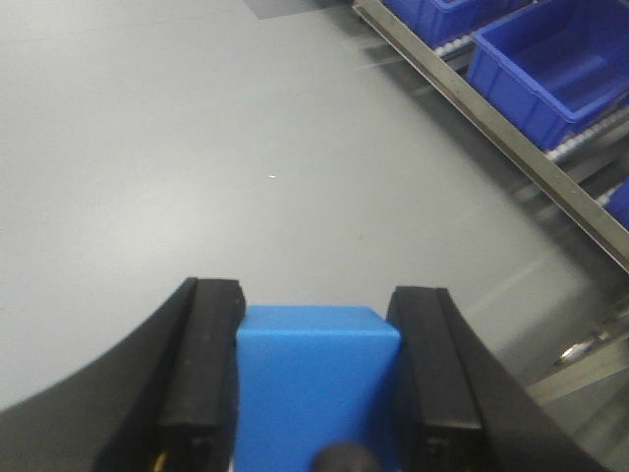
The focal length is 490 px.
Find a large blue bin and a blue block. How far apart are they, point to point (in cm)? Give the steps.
Large blue bin: at (551, 63), depth: about 143.8 cm
Blue block: at (317, 364), depth: about 11.1 cm
Offset in the image plane: about 86.4 cm
Depth offset = 143.8 - 11.1 = 132.7 cm
Total distance = sqrt(offset in the image plane^2 + depth offset^2) = sqrt(86.4^2 + 132.7^2) = 158.3 cm
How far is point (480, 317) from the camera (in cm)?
123.3
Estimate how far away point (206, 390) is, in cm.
8.8
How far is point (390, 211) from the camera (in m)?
1.370
